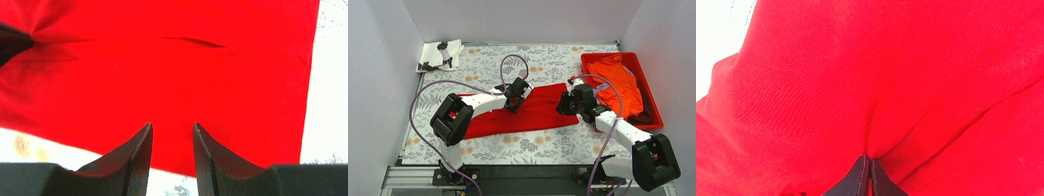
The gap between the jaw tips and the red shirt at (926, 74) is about 6.1cm.
